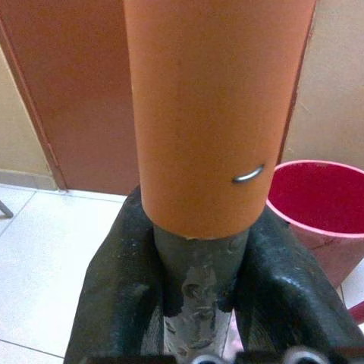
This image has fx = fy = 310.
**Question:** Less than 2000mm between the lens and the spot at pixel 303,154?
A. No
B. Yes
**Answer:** B.

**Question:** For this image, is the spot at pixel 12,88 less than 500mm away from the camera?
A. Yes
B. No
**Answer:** B.

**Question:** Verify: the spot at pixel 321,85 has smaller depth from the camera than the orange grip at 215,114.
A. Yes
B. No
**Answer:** B.

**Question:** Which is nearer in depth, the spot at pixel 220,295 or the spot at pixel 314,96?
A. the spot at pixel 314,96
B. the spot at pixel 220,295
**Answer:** B.

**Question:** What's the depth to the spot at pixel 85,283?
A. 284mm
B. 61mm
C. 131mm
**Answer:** B.

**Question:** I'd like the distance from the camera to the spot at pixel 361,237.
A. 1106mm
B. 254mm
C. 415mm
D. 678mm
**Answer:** D.

